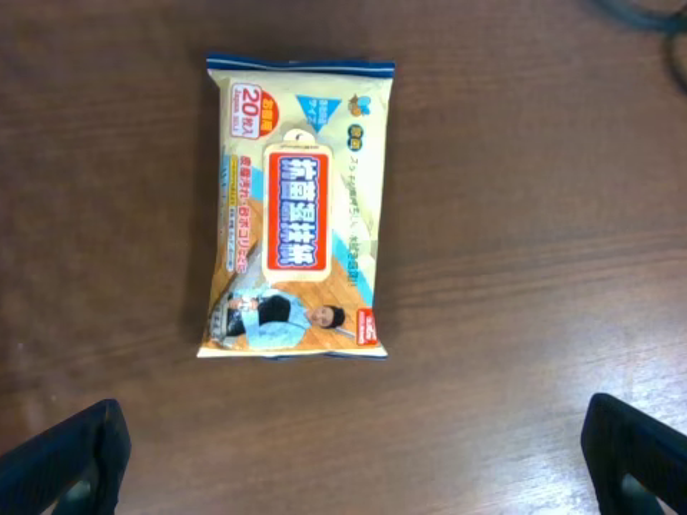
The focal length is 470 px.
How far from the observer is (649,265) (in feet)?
1.297

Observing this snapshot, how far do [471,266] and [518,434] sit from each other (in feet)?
0.481

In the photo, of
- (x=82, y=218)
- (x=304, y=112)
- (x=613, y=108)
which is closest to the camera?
(x=304, y=112)

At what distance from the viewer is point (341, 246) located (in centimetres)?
31.9

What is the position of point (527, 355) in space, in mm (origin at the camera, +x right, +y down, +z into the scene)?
(155, 82, 384)

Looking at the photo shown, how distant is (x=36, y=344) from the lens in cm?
34.6

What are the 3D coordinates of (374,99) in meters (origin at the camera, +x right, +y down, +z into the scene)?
(0.021, -0.107, 0.315)

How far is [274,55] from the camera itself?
1.198ft

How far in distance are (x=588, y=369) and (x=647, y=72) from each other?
266 millimetres

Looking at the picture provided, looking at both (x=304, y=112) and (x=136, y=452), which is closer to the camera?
(x=304, y=112)

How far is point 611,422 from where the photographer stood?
84mm

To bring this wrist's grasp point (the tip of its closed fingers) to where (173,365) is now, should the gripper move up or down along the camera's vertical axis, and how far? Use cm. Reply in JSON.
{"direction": "down", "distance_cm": 4.8}

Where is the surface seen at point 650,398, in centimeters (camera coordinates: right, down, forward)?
(27.0, 12.4, 39.5)

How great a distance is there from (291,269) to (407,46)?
207 mm

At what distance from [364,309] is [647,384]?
274 millimetres

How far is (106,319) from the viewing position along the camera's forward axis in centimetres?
35.1

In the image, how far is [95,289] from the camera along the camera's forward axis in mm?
351

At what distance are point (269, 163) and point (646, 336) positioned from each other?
1.151 feet

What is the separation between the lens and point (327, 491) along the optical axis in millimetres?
366

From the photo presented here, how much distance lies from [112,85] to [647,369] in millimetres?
498

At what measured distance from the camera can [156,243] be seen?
14.00 inches

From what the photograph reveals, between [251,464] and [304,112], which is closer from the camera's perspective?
[304,112]

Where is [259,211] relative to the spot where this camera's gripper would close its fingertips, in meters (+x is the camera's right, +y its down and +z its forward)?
(-0.060, -0.066, 0.229)

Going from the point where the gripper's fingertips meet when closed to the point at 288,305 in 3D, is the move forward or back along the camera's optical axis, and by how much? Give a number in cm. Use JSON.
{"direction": "forward", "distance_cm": 22.7}

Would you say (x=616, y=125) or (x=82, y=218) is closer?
(x=82, y=218)

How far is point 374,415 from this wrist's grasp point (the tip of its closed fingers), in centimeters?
29.1

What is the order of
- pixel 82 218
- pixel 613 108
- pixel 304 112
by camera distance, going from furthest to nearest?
pixel 613 108
pixel 82 218
pixel 304 112
